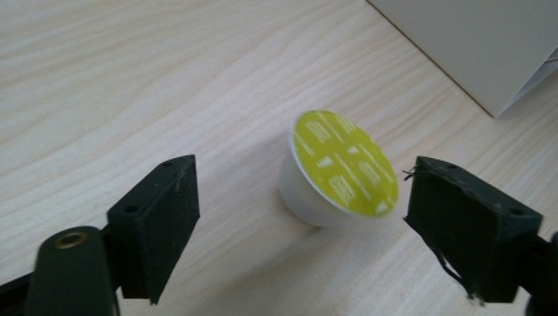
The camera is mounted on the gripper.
The distance from the camera to the spot at 429,77 comes out to 0.19 m.
The distance from the camera to the spot at 229,298 comes out to 0.12 m.
The distance from the camera to the spot at 399,44 comes out to 0.20 m.
The distance from the camera to the spot at 425,223 comes out to 0.09 m.
